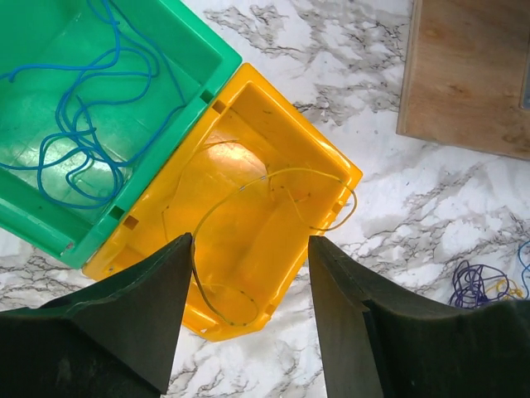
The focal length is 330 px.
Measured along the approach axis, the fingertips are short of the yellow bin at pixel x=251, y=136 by 0.149m.
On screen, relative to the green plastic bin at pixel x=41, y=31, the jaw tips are lower.
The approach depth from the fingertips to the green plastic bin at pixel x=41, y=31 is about 0.153m.
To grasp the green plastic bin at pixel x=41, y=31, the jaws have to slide left.
